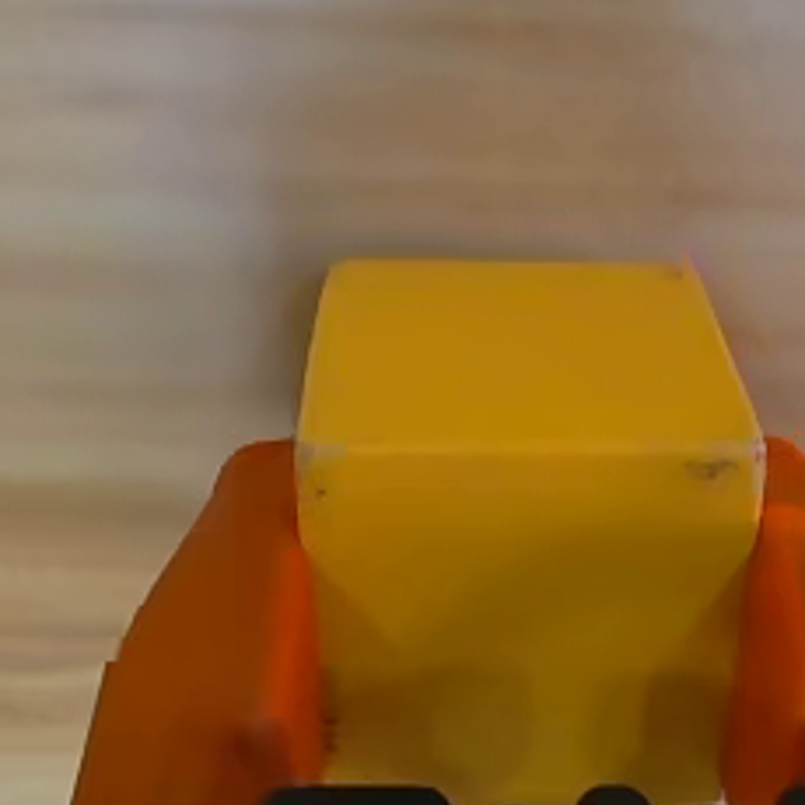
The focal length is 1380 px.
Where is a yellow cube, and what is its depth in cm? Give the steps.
Pixel: (523, 435)
Opposite edges: (302, 535), (754, 535)
Size in the image = 754 - 302 = 452 px
Physical size ≈ 4.0 cm
Depth = focal length × physical size / size in the image = 1380 × 4.0 / 452 = 12.2 cm
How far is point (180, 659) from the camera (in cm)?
10.8
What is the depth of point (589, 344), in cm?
13.1
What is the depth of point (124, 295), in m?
0.15
